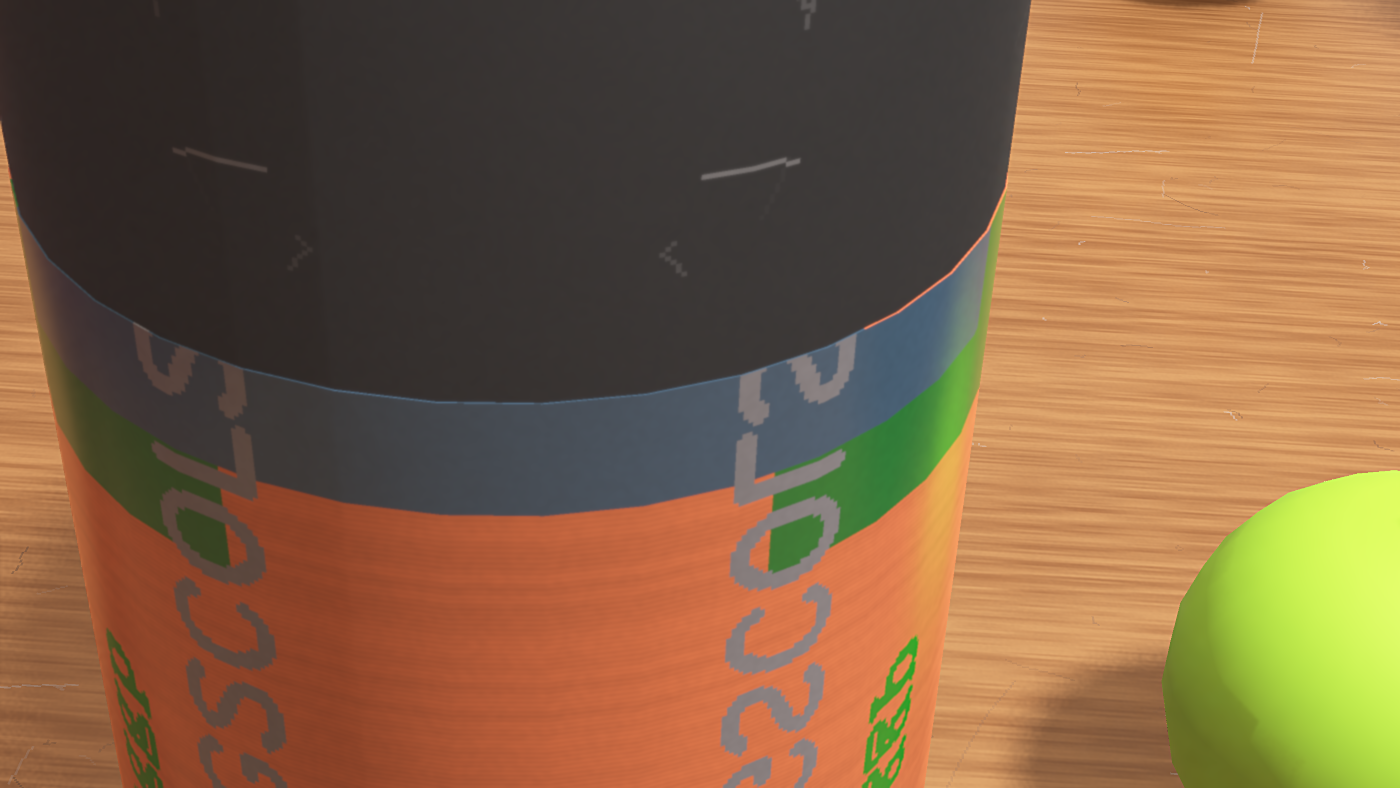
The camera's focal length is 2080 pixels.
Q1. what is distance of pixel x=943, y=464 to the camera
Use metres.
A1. 0.159

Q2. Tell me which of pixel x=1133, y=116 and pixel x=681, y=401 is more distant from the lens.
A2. pixel x=1133, y=116

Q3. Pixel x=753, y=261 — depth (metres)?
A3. 0.129

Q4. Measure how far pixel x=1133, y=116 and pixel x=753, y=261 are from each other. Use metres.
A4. 0.371

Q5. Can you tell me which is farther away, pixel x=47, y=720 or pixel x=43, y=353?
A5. pixel x=47, y=720

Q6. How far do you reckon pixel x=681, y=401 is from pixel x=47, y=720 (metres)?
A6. 0.211

